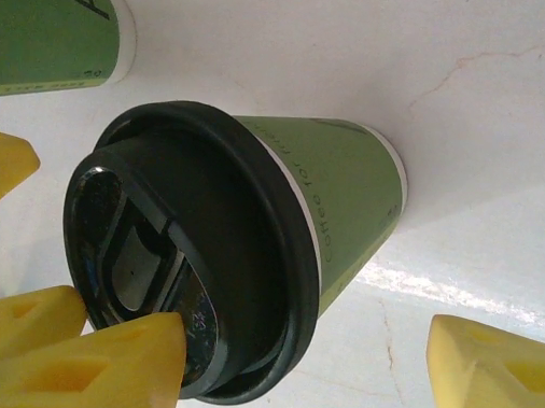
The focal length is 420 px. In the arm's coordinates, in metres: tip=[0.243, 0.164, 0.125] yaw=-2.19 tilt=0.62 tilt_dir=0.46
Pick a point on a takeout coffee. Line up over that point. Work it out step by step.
Takeout coffee: at (335, 194)
Spot straight below the gripper: (319, 322)
Gap right in the picture ≈ -0.012 m (measured in the arm's xy plane; from this camera angle, the point appears right of the landing spot)
Gap up in the picture ≈ 0.024 m
Picture right, in the arm's axes = (cos(yaw), sin(yaw)) = (cos(-2.19), sin(-2.19)) = (-0.580, -0.814)
Picture up, in the arm's axes = (-sin(yaw), cos(yaw)) = (0.814, -0.580)
Move = gap right × picture right + gap up × picture up = -0.012 × (-0.580, -0.814) + 0.024 × (0.814, -0.580) = (0.026, -0.004) m
Goal = tip + move = (0.243, 0.164) + (0.026, -0.004) = (0.269, 0.160) m
Distance to move = √(0.026² + (-0.004)²) = 0.026 m
Lined up before moving (within 0.02 m)? 0.026 ≥ 0.02, so no
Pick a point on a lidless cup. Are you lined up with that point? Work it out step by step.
Lidless cup: at (33, 27)
Spot straight below the gripper: (319, 322)
Gap right in the picture ≈ -0.190 m
Gap up in the picture ≈ 0.087 m
Picture right, in the arm's axes = (cos(yaw), sin(yaw)) = (cos(-2.19), sin(-2.19)) = (-0.580, -0.814)
Picture up, in the arm's axes = (-sin(yaw), cos(yaw)) = (0.814, -0.580)
Move = gap right × picture right + gap up × picture up = -0.190 × (-0.580, -0.814) + 0.087 × (0.814, -0.580) = (0.181, 0.104) m
Goal = tip + move = (0.243, 0.164) + (0.181, 0.104) = (0.424, 0.268) m
Distance to move = √(0.181² + 0.104²) = 0.209 m
Lined up (within 0.02 m)? 0.209 ≥ 0.02, so no
